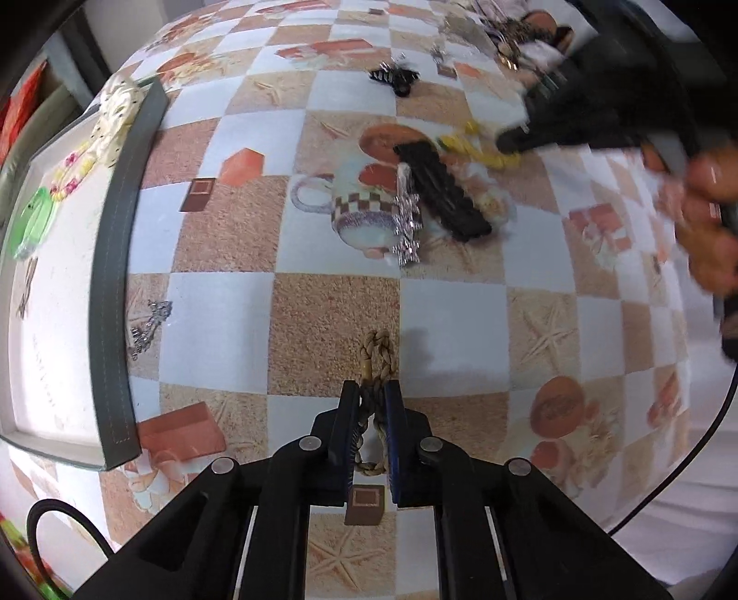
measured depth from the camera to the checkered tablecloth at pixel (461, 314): 151 mm
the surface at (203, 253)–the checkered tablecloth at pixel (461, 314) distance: 149 mm
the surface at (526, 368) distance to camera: 152 mm
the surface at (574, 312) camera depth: 164 mm
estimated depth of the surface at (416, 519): 126 mm
